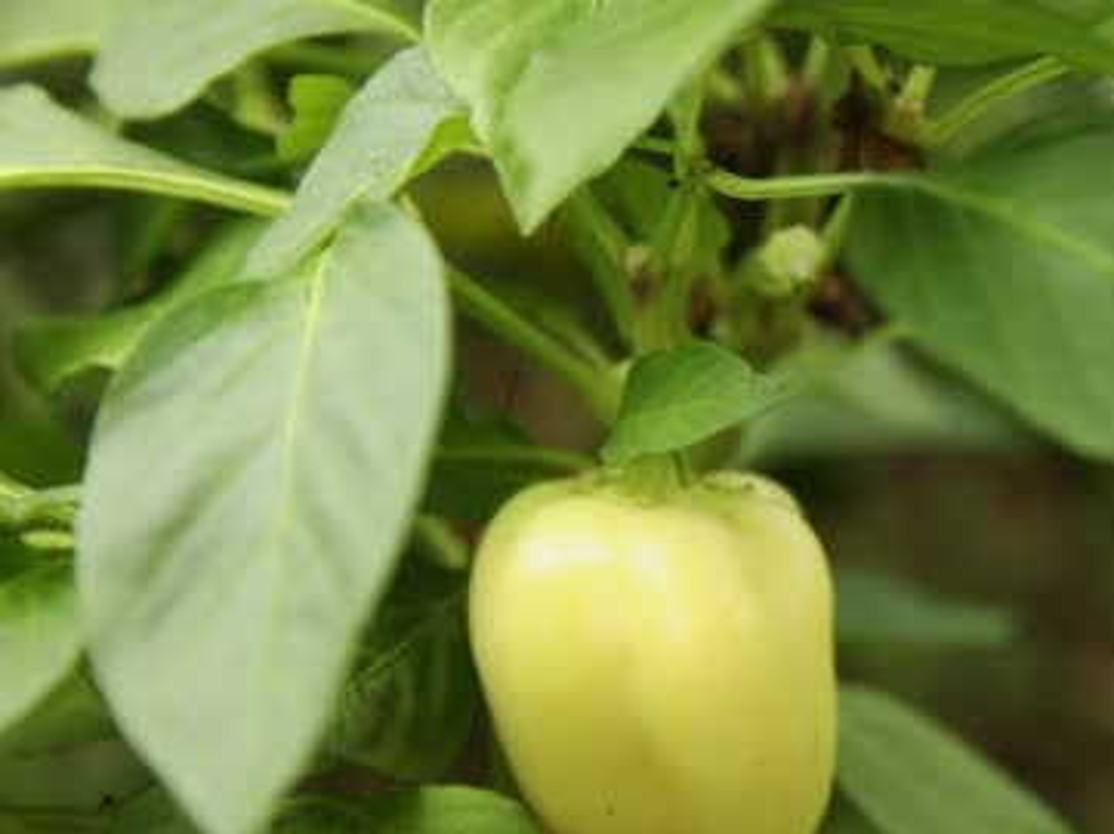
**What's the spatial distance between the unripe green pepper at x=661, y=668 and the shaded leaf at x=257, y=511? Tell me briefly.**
Roughly 0.116m.

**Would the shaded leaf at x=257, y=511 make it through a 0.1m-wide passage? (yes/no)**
yes

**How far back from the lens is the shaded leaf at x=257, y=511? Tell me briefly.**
0.596m or so.

